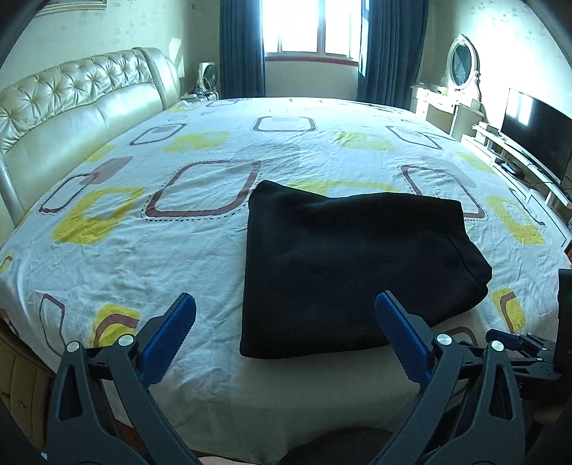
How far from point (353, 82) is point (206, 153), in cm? 301.1 centimeters
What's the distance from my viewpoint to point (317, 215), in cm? 29.6 centimeters
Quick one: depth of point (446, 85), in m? 1.871 meters
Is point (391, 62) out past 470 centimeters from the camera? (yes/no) no
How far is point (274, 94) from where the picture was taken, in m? 2.662 meters
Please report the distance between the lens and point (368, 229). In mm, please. 282 millimeters
